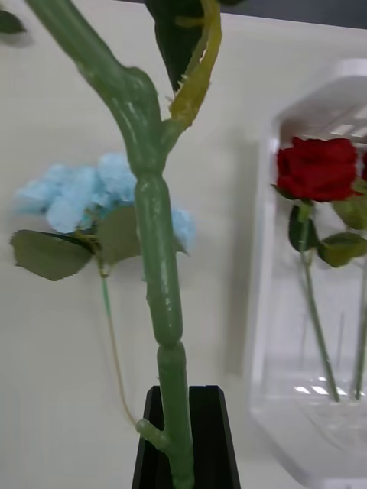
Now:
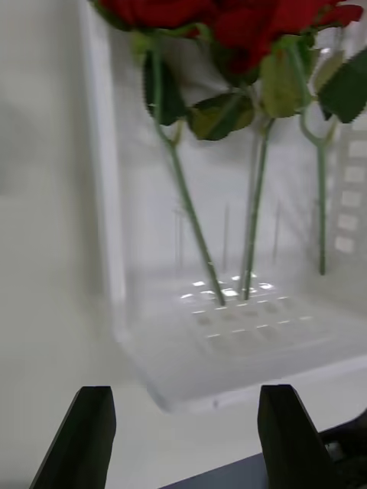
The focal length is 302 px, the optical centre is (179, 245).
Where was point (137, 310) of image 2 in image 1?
[262, 392]
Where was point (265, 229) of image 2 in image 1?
out of view
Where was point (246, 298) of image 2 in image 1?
[357, 398]
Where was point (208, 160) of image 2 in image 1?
[330, 278]
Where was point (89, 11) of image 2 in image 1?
[268, 188]
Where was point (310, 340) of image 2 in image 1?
out of view
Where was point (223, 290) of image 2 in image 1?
[337, 388]
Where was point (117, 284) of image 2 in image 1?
[258, 367]
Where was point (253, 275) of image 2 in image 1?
[364, 377]
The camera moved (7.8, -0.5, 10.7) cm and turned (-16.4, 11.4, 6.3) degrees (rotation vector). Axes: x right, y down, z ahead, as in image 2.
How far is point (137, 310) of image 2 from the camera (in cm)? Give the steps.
Match in image 1: (262, 392)
Lens distortion: small
Corrected for the turn = (262, 392) rotated by (16.4, -11.4, -6.3) degrees = (205, 287)
Shift in x = 205 - 137 = 68 px
Pixels from centre = 205 - 179 = 26 px
Depth = (focal length * move right - pixels from centre * move ahead) / shift = (302 * 7.8 - 26 * 10.7) / 68 = (2355.6 - 278.2) / 68 = 2077.4 / 68 = 30.6 cm
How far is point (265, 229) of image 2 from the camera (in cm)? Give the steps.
Match in image 1: out of view, so can't triangulate
Depth by eye: about 31.3 cm
